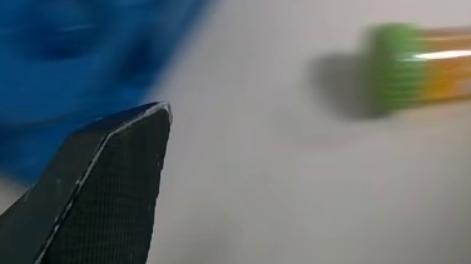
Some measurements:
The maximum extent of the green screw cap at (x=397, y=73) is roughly 3.3 cm.
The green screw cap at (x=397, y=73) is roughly 2.1 cm across.
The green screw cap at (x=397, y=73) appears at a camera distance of 18.3 cm.
